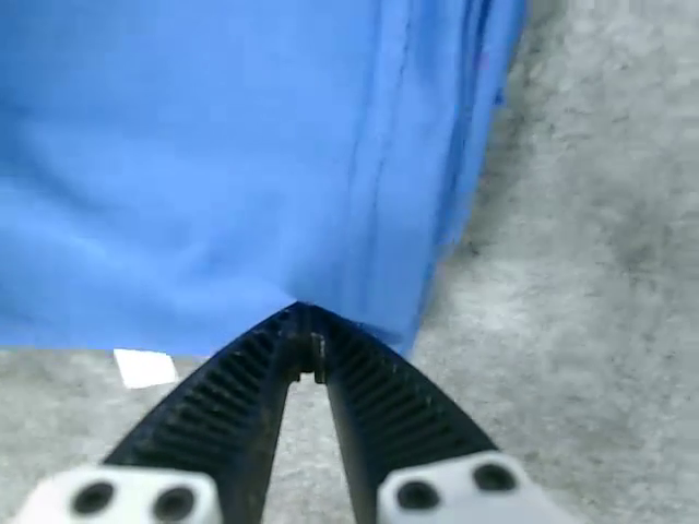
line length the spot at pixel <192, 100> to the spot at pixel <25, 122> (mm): 44
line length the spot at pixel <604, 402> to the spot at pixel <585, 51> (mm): 105
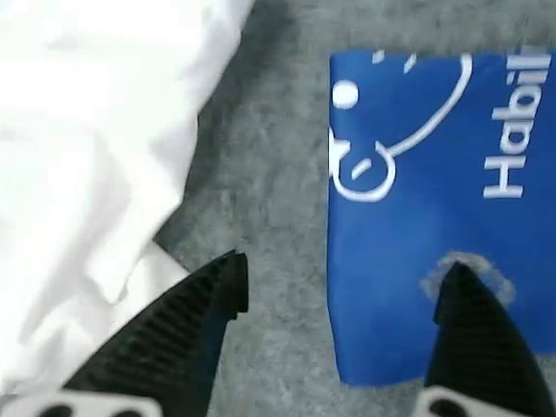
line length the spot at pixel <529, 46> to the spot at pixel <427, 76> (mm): 59
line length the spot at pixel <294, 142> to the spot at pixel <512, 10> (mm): 118
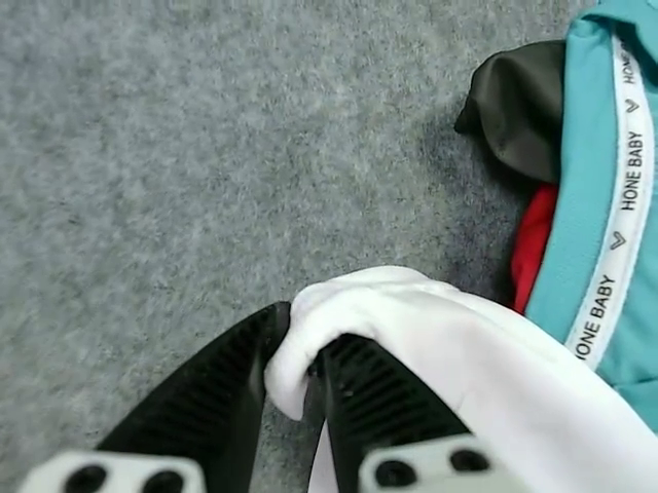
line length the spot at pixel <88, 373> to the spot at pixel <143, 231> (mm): 52
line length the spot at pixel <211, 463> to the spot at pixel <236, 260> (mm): 100
